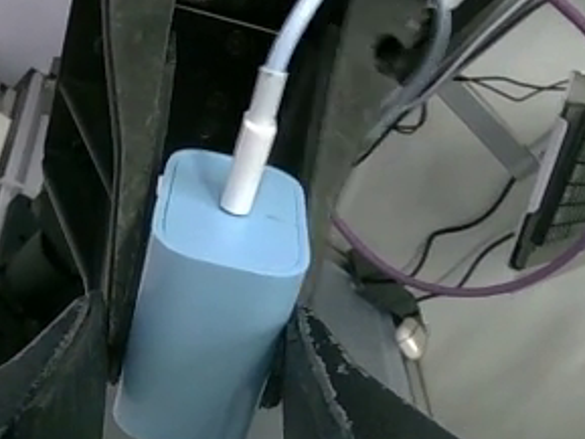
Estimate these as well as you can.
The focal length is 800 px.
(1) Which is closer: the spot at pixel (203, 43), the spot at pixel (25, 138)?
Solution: The spot at pixel (203, 43).
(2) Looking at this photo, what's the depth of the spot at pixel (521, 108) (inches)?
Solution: 35.2 inches.
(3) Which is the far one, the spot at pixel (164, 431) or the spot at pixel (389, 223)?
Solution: The spot at pixel (389, 223).
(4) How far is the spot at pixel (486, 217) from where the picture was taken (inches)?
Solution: 43.7 inches.
